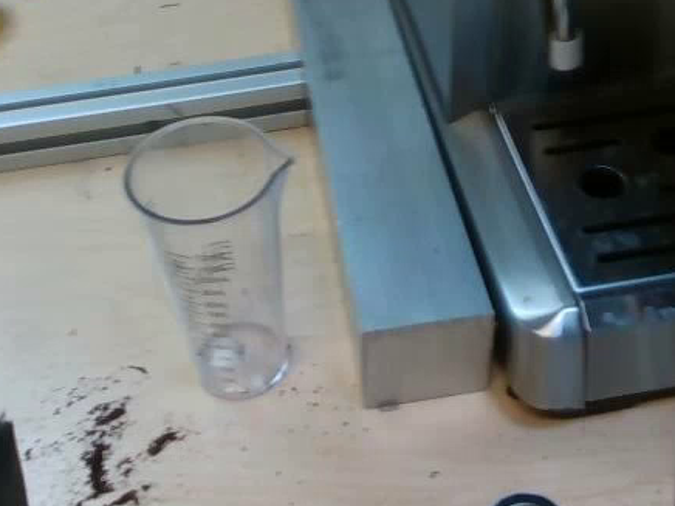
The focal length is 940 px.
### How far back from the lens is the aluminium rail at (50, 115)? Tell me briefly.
The aluminium rail at (50, 115) sits 49.5 centimetres from the camera.

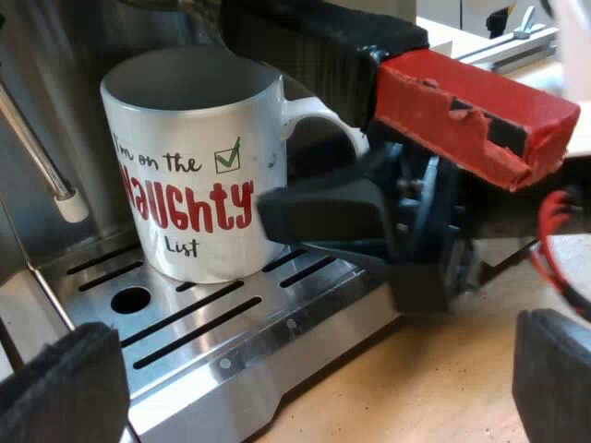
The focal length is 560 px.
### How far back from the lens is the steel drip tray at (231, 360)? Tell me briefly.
The steel drip tray at (231, 360) sits 24.9 centimetres from the camera.

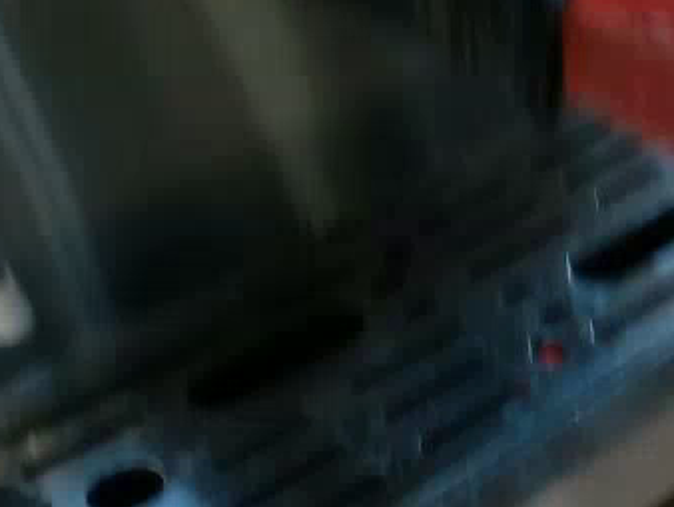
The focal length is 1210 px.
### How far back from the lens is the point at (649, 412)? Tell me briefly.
The point at (649, 412) sits 30.8 centimetres from the camera.

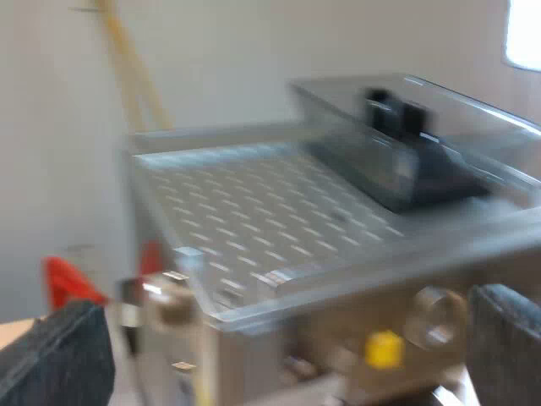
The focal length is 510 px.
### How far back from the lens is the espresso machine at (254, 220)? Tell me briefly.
The espresso machine at (254, 220) sits 34.5 centimetres from the camera.

